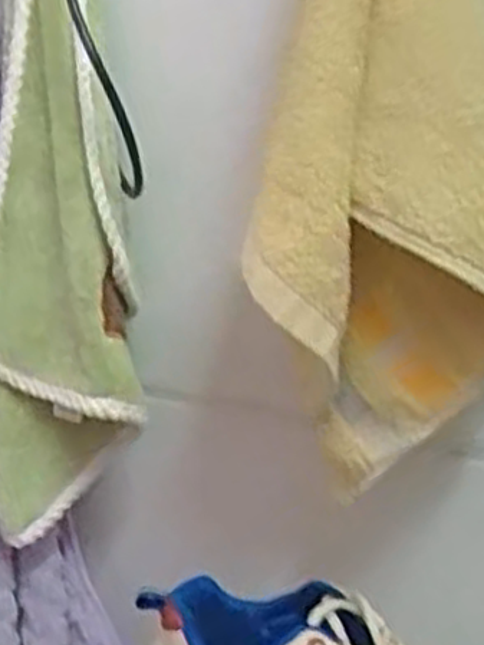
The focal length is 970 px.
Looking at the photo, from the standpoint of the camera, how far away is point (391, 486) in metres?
0.689

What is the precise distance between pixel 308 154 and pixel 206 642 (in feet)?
0.886

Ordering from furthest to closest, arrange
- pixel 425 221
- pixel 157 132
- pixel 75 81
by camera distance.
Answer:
pixel 157 132, pixel 75 81, pixel 425 221

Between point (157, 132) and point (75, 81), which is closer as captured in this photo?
point (75, 81)

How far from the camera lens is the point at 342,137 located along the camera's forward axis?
503mm

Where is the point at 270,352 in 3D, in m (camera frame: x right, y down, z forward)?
(0.021, 0.022, 0.727)

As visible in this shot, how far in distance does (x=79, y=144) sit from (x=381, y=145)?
0.221 m

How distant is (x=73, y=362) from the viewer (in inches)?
25.47

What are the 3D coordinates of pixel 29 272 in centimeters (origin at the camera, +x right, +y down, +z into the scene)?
(-14.8, -3.5, 66.7)

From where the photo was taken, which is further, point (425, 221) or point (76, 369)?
point (76, 369)

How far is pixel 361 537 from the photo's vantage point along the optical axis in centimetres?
70.3

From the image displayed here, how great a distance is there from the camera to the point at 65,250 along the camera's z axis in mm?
644

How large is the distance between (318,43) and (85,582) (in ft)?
1.555

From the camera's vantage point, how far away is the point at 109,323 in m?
0.638

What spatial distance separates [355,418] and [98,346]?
0.178 meters

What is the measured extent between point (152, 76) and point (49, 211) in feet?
0.450

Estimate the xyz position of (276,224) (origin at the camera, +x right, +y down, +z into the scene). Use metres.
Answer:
(0.018, -0.051, 0.508)

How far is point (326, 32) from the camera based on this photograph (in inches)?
19.94

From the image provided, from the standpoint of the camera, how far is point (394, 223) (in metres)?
0.493

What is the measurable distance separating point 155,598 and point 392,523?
20.2cm

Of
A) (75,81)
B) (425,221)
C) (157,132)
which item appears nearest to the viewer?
(425,221)

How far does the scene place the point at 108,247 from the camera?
0.631 meters
